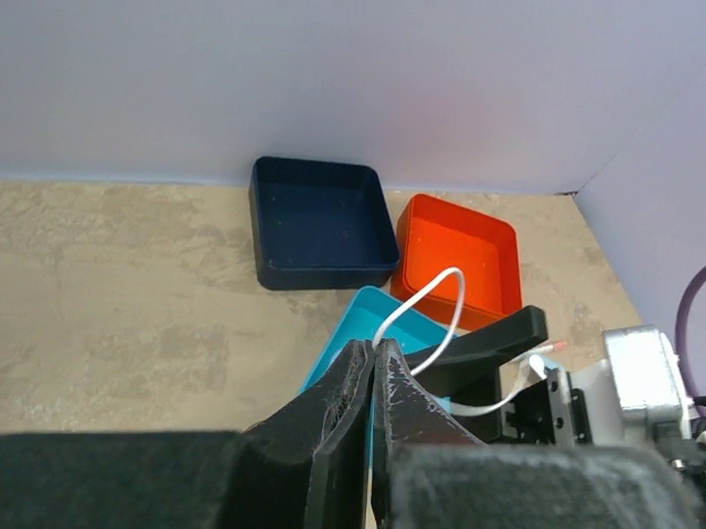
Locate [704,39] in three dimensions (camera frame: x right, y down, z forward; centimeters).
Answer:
(53.5, -34.5, 66.9)

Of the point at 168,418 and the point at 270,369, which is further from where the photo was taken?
the point at 270,369

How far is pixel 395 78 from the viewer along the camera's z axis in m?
0.615

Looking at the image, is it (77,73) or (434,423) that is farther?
(77,73)

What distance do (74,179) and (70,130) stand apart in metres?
0.076

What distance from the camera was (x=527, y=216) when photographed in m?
0.871

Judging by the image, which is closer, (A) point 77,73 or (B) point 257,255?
(A) point 77,73

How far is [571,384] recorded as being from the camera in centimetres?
24.3

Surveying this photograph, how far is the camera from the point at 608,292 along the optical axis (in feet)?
2.709

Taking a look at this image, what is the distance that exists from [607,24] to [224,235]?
58.9cm

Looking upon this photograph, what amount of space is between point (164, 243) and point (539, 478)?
0.643m

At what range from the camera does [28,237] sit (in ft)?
1.893

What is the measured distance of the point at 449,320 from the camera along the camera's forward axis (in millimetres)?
668

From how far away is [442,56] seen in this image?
60.0cm

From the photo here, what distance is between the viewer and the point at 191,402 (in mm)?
527

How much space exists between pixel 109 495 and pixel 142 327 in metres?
0.571

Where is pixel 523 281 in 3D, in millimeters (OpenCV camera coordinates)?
(288, 29, 775)

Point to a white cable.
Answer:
(461, 289)
